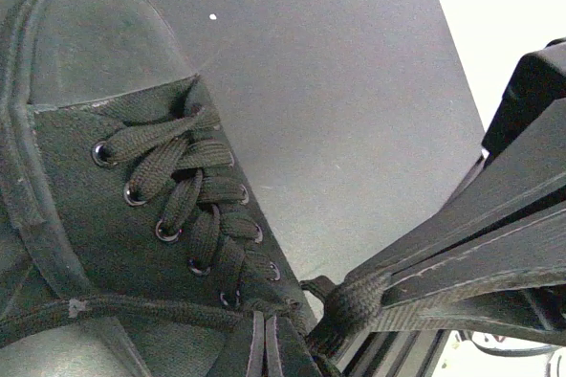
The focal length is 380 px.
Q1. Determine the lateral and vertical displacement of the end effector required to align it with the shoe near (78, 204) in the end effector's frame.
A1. 6.1 centimeters left, then 1.9 centimeters up

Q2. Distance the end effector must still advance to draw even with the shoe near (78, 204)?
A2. 3.9 centimeters

